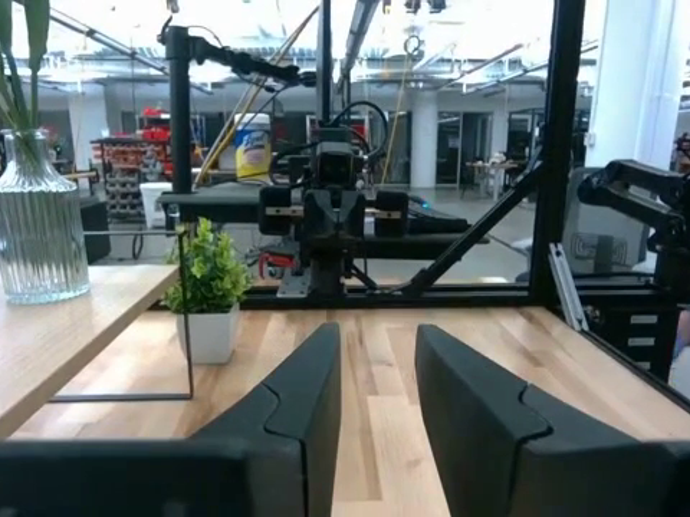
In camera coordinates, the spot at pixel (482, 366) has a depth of 8.2 cm.
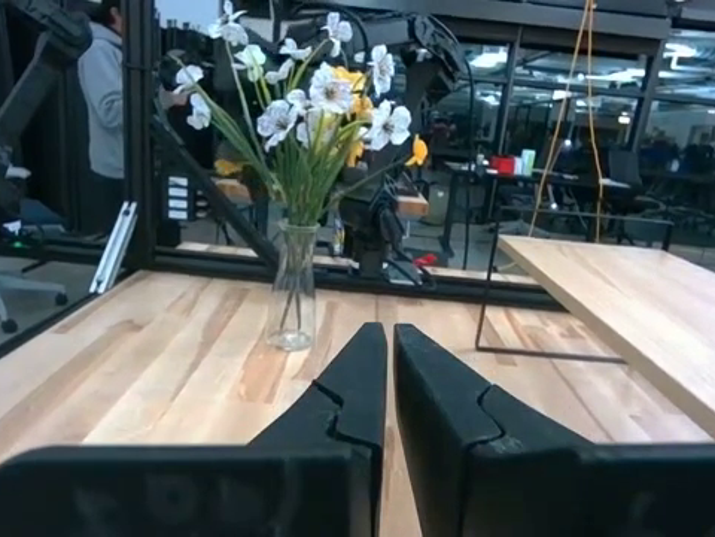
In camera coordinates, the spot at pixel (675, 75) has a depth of 457.4 cm.
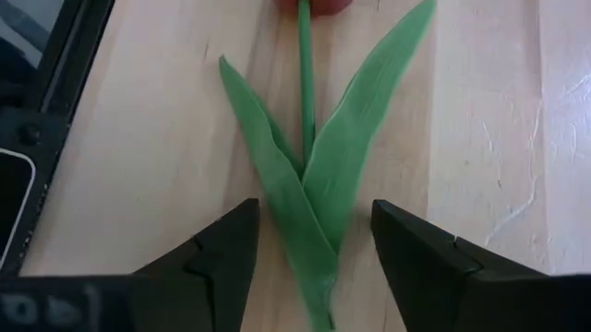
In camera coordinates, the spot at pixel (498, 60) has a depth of 12.4 cm.
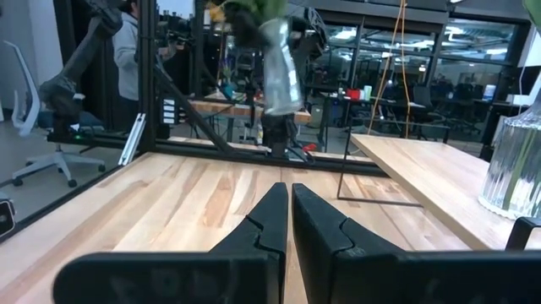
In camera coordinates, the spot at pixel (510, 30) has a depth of 461.4 cm.
